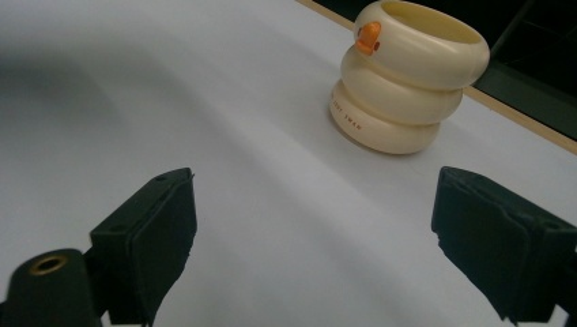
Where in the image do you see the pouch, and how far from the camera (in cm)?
Pouch not found.
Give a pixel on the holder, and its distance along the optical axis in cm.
column 407, row 82, 21 cm
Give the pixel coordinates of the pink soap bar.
No pink soap bar in this image.
